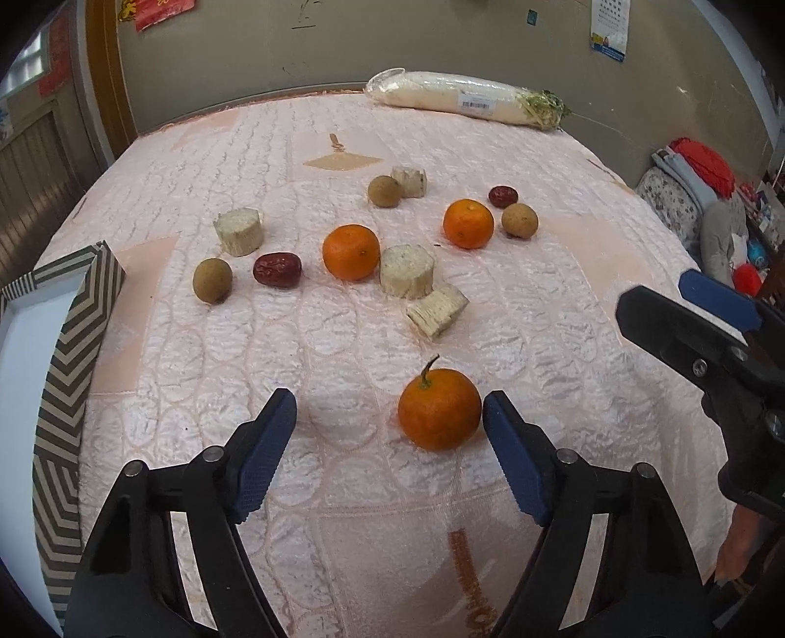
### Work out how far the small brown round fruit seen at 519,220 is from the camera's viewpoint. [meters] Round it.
0.19

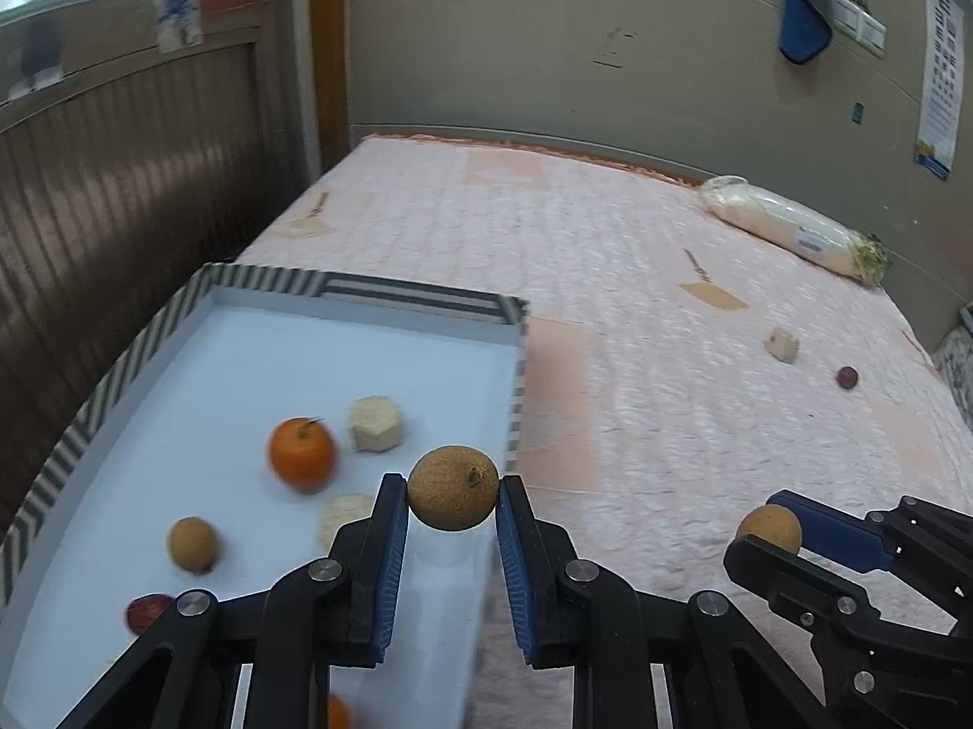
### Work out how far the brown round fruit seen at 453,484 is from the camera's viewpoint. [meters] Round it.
0.11

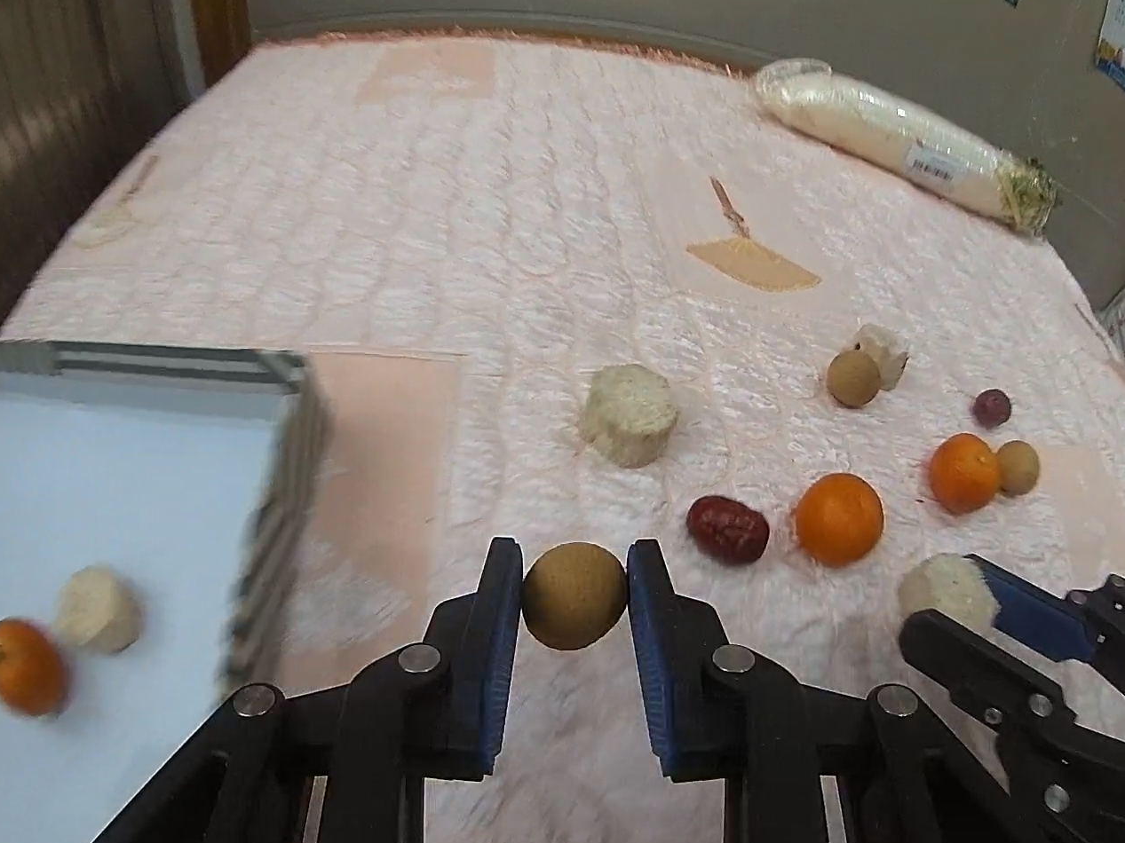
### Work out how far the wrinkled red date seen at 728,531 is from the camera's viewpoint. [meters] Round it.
0.16

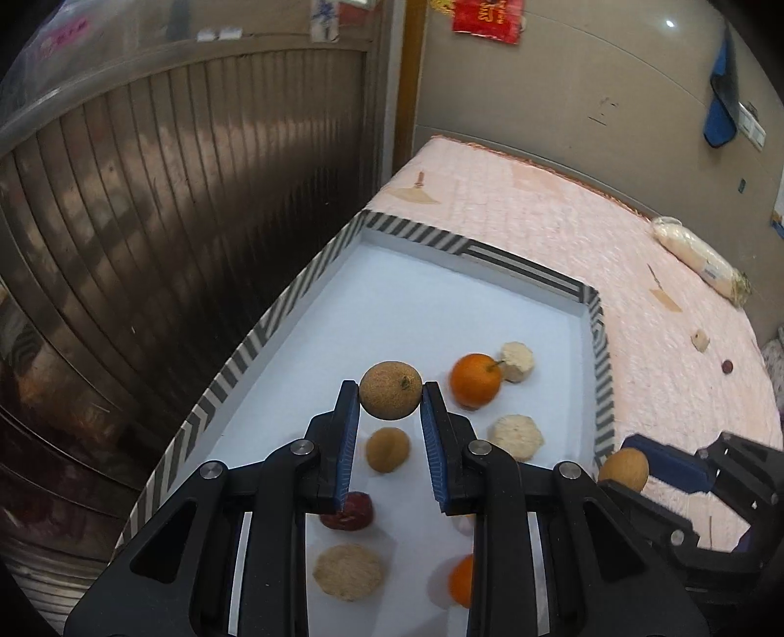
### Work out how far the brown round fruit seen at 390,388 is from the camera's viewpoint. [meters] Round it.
0.11

